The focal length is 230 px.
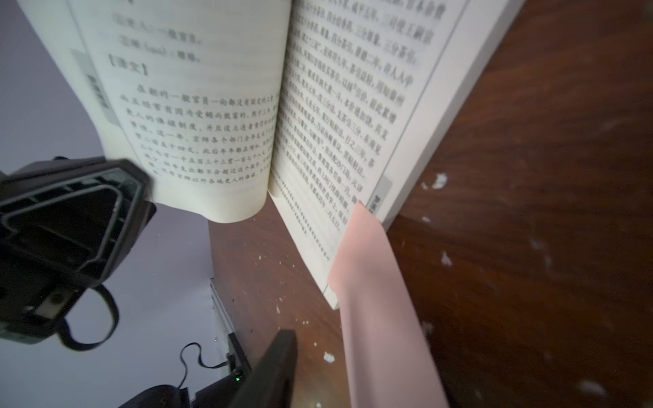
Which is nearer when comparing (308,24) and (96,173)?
(308,24)

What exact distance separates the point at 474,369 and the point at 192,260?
0.586 metres

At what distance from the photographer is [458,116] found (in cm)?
7.0

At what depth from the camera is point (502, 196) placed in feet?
0.207

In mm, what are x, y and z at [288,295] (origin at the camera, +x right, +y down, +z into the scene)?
(-36, 69, 186)

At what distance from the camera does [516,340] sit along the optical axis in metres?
0.064

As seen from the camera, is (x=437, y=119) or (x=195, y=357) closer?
(x=437, y=119)

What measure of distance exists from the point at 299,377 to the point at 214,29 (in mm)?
216

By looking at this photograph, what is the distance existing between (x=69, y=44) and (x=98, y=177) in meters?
0.077

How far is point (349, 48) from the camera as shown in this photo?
91 millimetres

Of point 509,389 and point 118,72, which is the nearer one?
point 509,389

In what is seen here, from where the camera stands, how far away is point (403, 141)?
8.1 centimetres

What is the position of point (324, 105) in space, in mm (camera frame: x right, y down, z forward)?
(-4, -45, 110)

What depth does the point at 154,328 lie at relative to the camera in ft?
1.760

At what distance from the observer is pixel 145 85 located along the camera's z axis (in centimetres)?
9.3

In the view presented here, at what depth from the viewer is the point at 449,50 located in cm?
6.6

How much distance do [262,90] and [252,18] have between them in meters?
0.028

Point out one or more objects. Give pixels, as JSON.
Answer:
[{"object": "pink sticky note", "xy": [374, 300]}]
